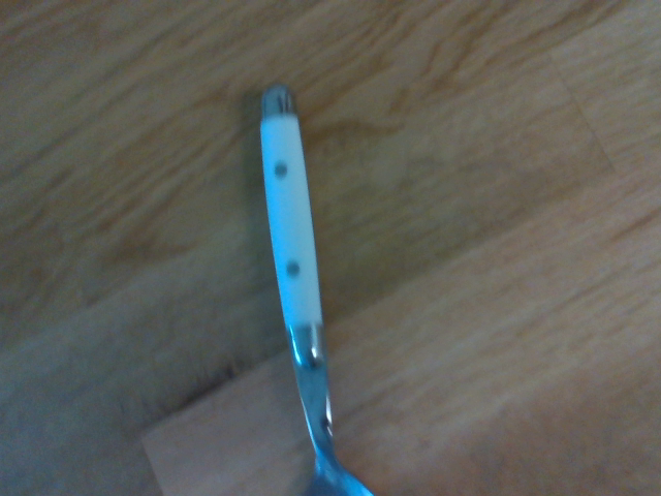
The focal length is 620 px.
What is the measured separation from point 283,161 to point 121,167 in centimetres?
7.3

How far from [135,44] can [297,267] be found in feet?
0.40

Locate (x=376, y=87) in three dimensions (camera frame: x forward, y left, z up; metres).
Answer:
(0.245, -0.018, 0.063)

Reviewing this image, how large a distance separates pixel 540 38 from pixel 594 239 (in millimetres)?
79

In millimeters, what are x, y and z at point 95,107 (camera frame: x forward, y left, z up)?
(262, 97, 59)

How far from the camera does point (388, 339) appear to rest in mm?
231

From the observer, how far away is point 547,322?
0.23m

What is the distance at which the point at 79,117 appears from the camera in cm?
26.3

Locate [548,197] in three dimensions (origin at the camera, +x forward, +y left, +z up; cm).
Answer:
(23.1, -8.0, 1.9)

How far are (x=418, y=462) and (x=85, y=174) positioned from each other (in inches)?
6.83

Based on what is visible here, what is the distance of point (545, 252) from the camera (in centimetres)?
22.9

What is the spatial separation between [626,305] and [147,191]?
186 millimetres

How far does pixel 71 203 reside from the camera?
0.26 meters

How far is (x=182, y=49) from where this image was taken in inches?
10.24

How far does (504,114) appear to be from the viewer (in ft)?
0.78

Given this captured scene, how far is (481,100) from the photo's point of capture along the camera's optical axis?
0.784ft

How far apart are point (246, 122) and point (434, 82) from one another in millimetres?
76

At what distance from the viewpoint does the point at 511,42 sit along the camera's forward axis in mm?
241
